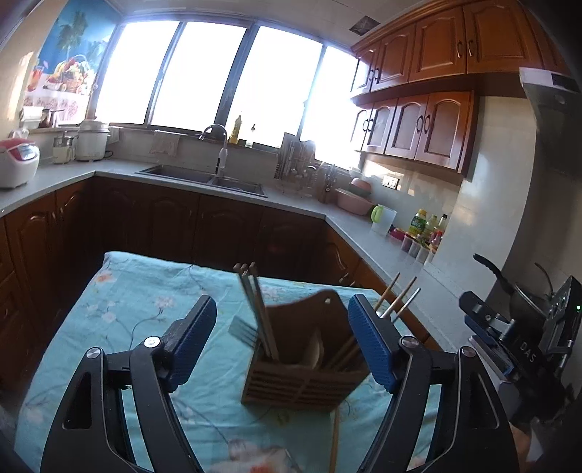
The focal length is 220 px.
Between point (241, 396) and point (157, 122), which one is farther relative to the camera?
point (157, 122)

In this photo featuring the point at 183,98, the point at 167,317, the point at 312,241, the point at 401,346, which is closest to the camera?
the point at 401,346

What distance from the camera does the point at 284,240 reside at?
1.295 meters

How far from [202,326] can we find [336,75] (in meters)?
2.189

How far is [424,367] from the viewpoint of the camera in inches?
2.41

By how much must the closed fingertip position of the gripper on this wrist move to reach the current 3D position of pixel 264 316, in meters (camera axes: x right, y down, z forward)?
(-0.014, 0.034, 0.062)

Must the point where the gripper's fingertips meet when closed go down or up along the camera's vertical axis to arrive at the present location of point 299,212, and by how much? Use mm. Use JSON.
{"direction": "up", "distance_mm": 180}

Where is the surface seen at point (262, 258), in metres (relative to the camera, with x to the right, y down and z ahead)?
(-0.103, 0.114, 1.322)

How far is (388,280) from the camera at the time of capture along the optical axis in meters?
0.679

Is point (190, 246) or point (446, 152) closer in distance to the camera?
point (446, 152)

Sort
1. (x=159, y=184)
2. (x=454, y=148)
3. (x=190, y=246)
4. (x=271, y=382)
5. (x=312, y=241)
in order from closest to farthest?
(x=271, y=382)
(x=454, y=148)
(x=159, y=184)
(x=190, y=246)
(x=312, y=241)

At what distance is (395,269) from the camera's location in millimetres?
762

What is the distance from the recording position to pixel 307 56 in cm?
148.2

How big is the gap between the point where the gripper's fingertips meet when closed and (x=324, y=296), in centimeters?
14.3

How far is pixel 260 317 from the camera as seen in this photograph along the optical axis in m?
0.192

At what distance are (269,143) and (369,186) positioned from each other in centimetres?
87.3

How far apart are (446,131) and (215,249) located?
1.369 m

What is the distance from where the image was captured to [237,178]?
1606 millimetres

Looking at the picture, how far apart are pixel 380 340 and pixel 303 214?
1.184m

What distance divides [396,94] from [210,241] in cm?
144.5

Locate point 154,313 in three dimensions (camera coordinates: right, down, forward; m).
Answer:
(-0.233, 0.137, 0.352)

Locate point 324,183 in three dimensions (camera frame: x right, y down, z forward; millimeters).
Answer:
(325, -401, 1591)

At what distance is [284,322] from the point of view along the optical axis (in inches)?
10.28

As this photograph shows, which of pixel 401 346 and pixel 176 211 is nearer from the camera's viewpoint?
pixel 401 346

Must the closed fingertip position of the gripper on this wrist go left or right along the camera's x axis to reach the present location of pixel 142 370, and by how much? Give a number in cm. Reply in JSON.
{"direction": "left", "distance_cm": 5.0}

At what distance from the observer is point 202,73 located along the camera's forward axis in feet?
4.659

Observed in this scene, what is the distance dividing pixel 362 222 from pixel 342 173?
0.474 metres
